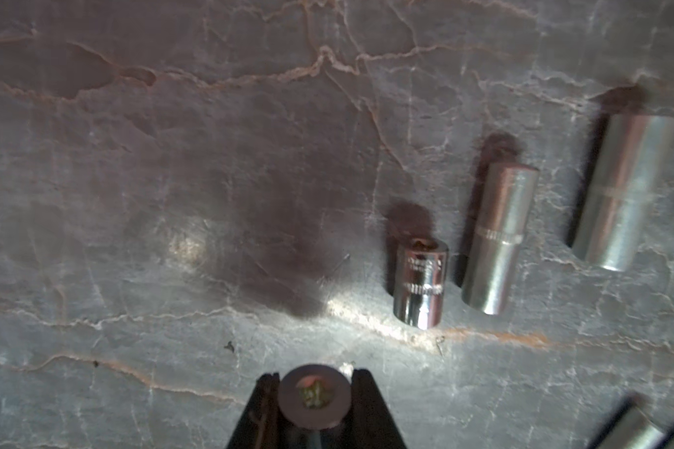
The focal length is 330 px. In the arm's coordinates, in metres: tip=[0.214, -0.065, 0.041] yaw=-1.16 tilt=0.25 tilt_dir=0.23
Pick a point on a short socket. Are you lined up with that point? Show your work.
Short socket: at (419, 282)
Spot straight below the gripper: (315, 387)
Gap right in the picture ≈ 0.035 m
Gap up in the picture ≈ 0.022 m
Picture right, in the arm's axes = (cos(yaw), sin(yaw)) = (cos(-1.16), sin(-1.16)) = (0.399, -0.917)
Picture up, in the arm's axes = (-sin(yaw), cos(yaw)) = (0.917, 0.399)
Move = gap right · picture right + gap up · picture up = 0.035 · (0.399, -0.917) + 0.022 · (0.917, 0.399) = (0.034, -0.023) m
Goal = tip + move = (0.214, -0.065) + (0.034, -0.023) = (0.248, -0.088) m
Distance to move = √(0.034² + (-0.023)²) = 0.041 m
Lined up (within 0.02 m)? 0.041 ≥ 0.02, so no
